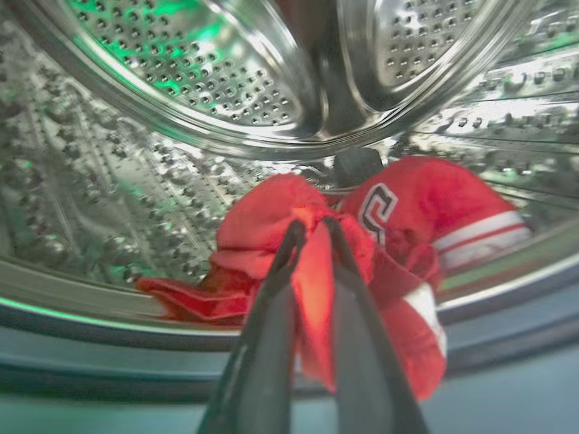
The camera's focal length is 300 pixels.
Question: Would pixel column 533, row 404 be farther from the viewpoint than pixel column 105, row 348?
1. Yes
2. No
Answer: 2

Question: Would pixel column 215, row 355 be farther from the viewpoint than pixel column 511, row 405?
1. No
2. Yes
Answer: 2

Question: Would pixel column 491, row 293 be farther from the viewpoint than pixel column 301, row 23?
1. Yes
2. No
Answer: 2

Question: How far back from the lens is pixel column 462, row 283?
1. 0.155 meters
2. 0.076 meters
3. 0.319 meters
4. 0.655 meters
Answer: 1

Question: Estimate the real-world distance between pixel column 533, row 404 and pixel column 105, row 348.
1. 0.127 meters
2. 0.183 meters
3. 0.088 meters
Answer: 2

